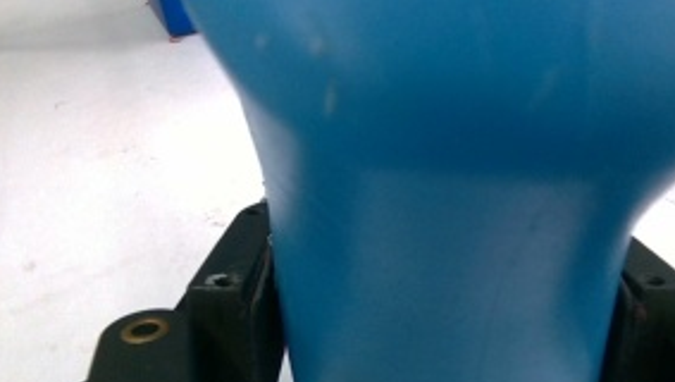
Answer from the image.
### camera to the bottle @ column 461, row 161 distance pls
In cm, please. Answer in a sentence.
The range from the camera to the bottle @ column 461, row 161 is 5 centimetres.

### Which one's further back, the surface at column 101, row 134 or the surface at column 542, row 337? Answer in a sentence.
Of the surface at column 101, row 134 and the surface at column 542, row 337, the one with the larger depth is the surface at column 101, row 134.

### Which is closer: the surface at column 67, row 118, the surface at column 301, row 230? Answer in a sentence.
In the depth comparison of the surface at column 67, row 118 and the surface at column 301, row 230, the closer one is the surface at column 301, row 230.

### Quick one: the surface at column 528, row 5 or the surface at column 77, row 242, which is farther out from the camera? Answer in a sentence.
Between the surface at column 77, row 242 and the surface at column 528, row 5, the object deeper in the scene is the surface at column 77, row 242.

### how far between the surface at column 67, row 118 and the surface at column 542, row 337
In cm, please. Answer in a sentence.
distance from the surface at column 67, row 118 to the surface at column 542, row 337 is roughly 33 centimetres

